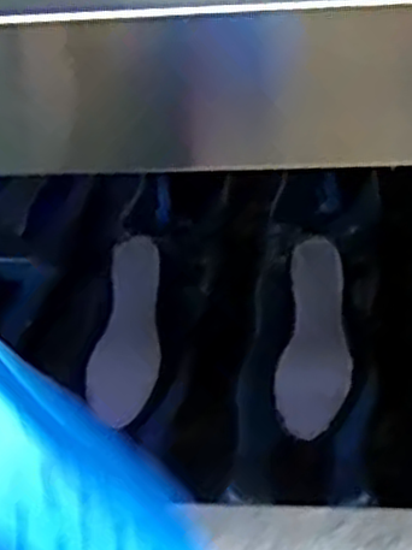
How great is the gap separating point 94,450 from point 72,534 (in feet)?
0.115

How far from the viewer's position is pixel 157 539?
13.35 inches

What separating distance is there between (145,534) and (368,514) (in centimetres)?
40.4

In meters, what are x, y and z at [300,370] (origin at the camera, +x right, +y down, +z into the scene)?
(0.094, 0.095, 0.859)

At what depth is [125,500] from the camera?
339mm

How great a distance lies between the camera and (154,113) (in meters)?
0.867

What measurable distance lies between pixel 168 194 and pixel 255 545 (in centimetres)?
52.3

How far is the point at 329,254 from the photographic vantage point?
0.918 metres

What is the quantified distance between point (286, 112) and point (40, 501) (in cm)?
65.3

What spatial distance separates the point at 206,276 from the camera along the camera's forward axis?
103.5 cm

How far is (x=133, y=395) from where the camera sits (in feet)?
2.940

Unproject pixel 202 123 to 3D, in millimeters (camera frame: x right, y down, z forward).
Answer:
(-2, -153, 895)

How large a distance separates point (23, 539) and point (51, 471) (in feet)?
0.093

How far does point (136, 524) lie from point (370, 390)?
54.4 centimetres

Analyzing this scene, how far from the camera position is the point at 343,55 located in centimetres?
86.1

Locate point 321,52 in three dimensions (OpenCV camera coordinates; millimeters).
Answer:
(113, -217, 857)

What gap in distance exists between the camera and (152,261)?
0.971m

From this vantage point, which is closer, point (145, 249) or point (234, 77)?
point (234, 77)

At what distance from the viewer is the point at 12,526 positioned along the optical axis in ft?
0.994

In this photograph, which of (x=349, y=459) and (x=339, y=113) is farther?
(x=339, y=113)
